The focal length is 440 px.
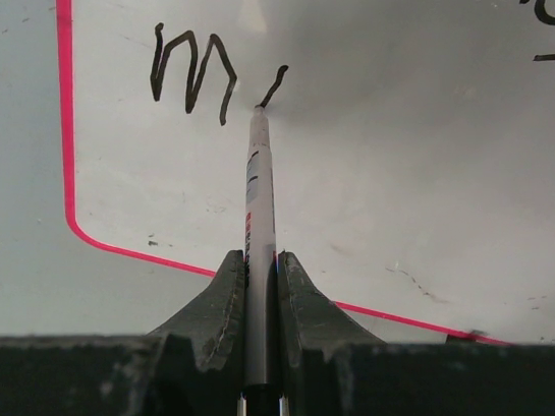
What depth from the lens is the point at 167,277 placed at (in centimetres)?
30.7

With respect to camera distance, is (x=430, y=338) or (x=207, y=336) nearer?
(x=207, y=336)

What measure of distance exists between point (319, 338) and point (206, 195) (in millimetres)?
169

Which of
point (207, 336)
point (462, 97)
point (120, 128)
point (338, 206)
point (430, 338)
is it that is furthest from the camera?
point (430, 338)

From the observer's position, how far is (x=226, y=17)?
6.48 inches

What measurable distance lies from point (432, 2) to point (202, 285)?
22.9cm

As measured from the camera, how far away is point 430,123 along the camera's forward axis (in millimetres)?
194

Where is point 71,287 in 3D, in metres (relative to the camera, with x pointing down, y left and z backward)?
(0.055, 0.142, -0.296)

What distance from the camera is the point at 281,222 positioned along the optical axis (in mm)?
249

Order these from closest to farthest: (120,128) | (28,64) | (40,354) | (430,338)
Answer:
1. (40,354)
2. (120,128)
3. (28,64)
4. (430,338)

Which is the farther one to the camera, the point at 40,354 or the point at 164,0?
the point at 164,0

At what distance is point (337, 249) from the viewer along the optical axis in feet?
0.867

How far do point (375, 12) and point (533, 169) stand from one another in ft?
0.365

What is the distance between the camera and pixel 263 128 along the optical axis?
18.1cm

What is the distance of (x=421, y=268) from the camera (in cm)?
27.2

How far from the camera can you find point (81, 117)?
0.203 meters

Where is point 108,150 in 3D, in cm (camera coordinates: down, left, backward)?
(-2.9, 8.5, -21.7)

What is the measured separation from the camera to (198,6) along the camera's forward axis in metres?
0.162

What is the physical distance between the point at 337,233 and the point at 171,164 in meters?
0.101

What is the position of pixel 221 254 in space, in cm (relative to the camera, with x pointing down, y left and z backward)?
(3.0, 3.5, -27.5)

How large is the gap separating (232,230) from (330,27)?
13.1 cm

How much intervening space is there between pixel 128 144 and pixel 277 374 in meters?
0.153

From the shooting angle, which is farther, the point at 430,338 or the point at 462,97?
the point at 430,338
